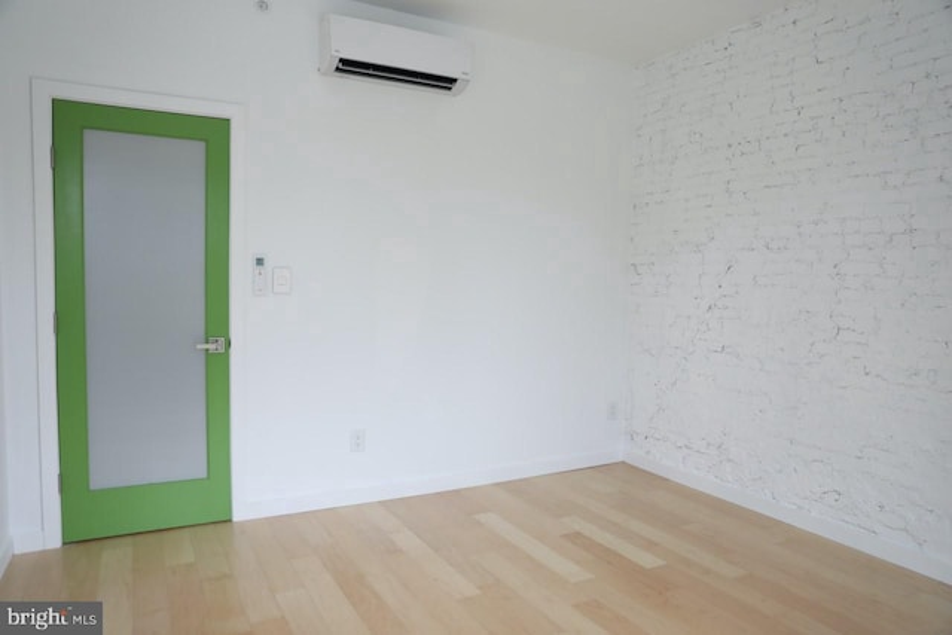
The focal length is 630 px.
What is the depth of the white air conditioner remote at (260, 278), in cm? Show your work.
Endpoints: (259, 255), (259, 296)
Real size ≈ 23.0 cm
Size in the image = 296 - 255 = 41 px
Distance from the camera = focal length × real size / size in the image = 630 × 23.0 / 41 = 353.4 cm
